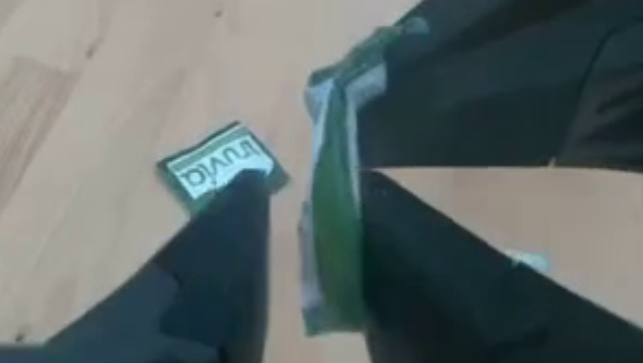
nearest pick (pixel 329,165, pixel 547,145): pixel 329,165
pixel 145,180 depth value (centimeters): 31.1
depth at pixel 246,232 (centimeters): 8.4
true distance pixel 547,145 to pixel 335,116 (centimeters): 3.9
